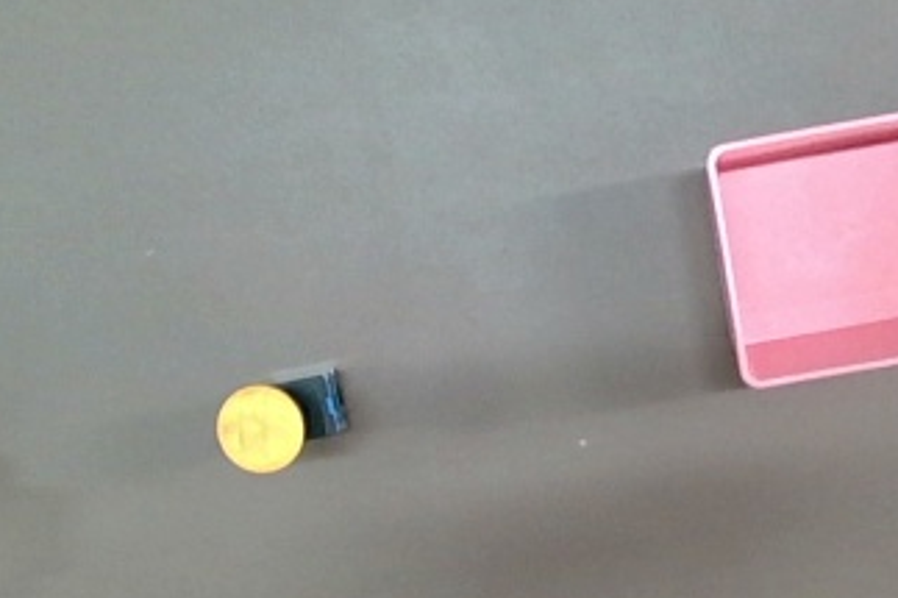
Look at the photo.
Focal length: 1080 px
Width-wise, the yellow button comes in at 3.8 cm.
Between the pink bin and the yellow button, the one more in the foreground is the yellow button.
